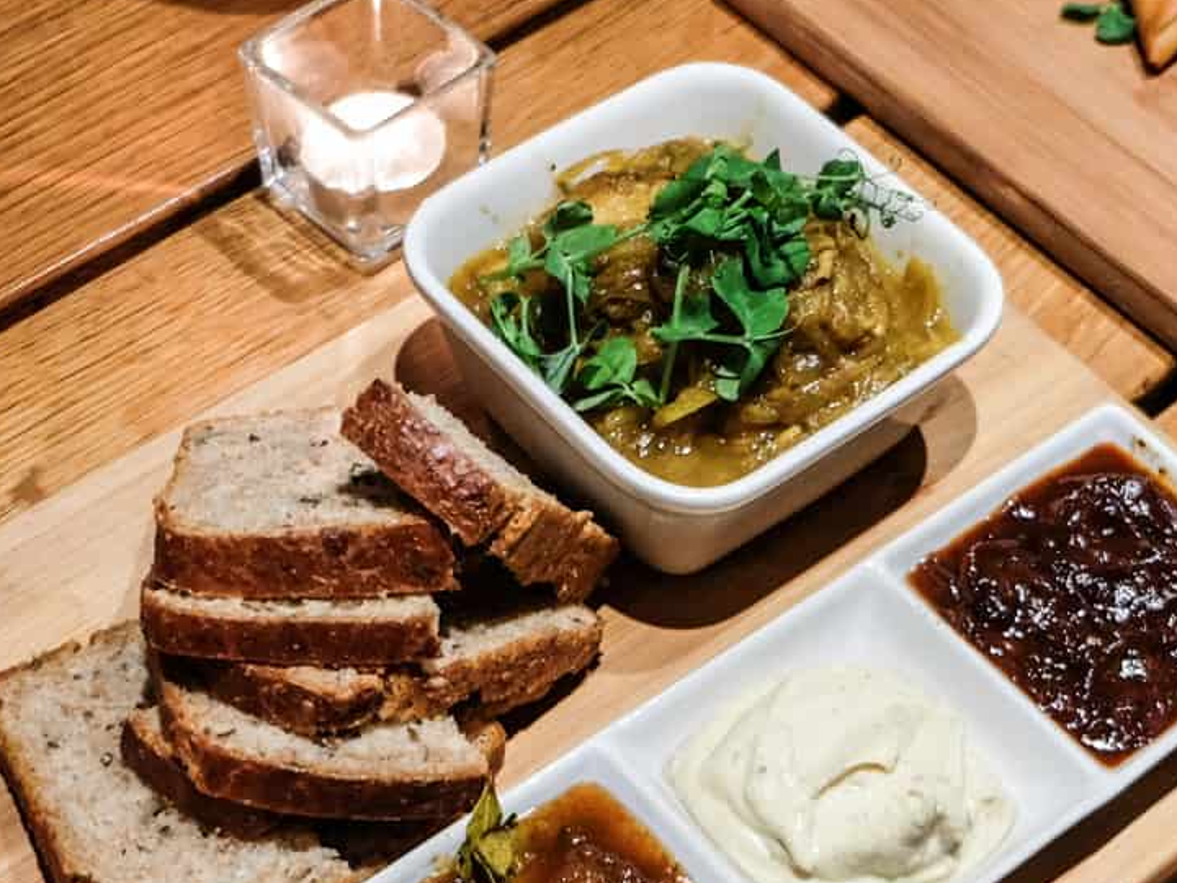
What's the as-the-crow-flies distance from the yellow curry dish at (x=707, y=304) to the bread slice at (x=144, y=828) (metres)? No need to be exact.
0.17 m.
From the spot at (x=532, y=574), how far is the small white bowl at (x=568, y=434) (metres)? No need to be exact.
0.03 m.
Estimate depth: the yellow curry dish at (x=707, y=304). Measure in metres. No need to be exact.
0.70 m.
